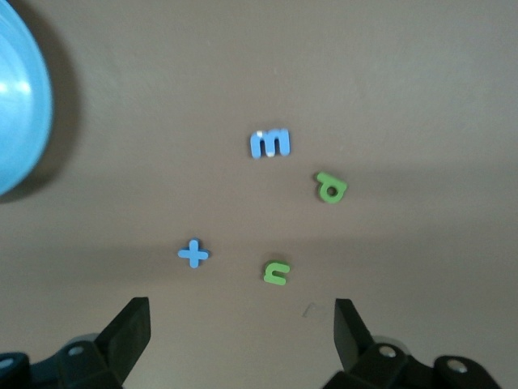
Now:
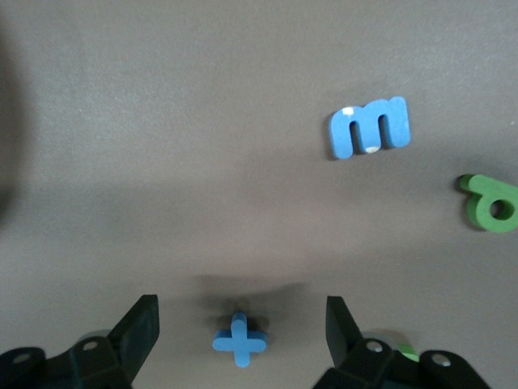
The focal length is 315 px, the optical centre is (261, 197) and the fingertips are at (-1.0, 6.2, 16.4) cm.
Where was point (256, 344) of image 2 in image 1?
[203, 255]
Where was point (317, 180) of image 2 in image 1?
[242, 168]
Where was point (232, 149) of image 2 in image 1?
[199, 147]
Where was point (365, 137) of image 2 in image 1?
[267, 148]
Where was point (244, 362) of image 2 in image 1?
[195, 265]
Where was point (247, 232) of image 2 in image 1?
[203, 193]
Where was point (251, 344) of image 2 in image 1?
[200, 254]
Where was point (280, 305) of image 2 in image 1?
[217, 235]
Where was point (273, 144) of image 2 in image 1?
[221, 147]
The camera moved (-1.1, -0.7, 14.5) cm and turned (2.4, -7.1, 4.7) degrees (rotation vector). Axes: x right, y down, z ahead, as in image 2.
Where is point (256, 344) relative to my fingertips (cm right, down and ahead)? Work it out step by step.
In image 1: (203, 255)
Lens distortion: small
With the camera's turn undone = (203, 255) rotated by (-2.4, 7.1, -4.7) degrees = (248, 271)
Parallax in y = 271 - 344 = -73 px
Pixels from centre = 271 - 197 = 74 px
Depth = (focal length * move down - pixels from centre * move ahead) / parallax = (315 * (-0.7) - 74 * 14.5) / (-73) = (-220.5 - 1073) / (-73) = -1293.5 / (-73) = 17.7 cm
Right of the camera = (x - centre x) * depth / focal length = (256 - 261) * 17.7 / 315 = -0.3 cm
Down from the camera = (y - centre y) * depth / focal length = (344 - 197) * 17.7 / 315 = 8.3 cm
From the fingertips = (right, down, depth) - fingertips = (-0.3, 8.3, 17.7) - (-1.0, 6.2, 16.4) = (0.7, 2.1, 1.3) cm
Would the fingertips close on that exact spot? no
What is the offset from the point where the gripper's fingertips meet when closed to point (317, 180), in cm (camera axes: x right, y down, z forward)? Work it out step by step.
In image 1: (242, 168)
Lens distortion: small
With the camera's turn undone = (242, 168) rotated by (-2.4, 7.1, -4.7) degrees = (279, 181)
Parallax in x = 279 - 317 = -38 px
Pixels from centre = 279 - 261 = 18 px
Depth = (focal length * move right - pixels from centre * move ahead) / parallax = (315 * (-1.1) - 18 * 14.5) / (-38) = (-346.5 - 261) / (-38) = -607.5 / (-38) = 16.0 cm
Right of the camera = (x - centre x) * depth / focal length = (317 - 261) * 16.0 / 315 = 2.8 cm
Down from the camera = (y - centre y) * depth / focal length = (180 - 197) * 16.0 / 315 = -0.9 cm
From the fingertips = (right, down, depth) - fingertips = (2.8, -0.9, 16.0) - (-1.0, 6.2, 16.4) = (3.8, -7.1, -0.4) cm
Would the fingertips close on that exact spot? no
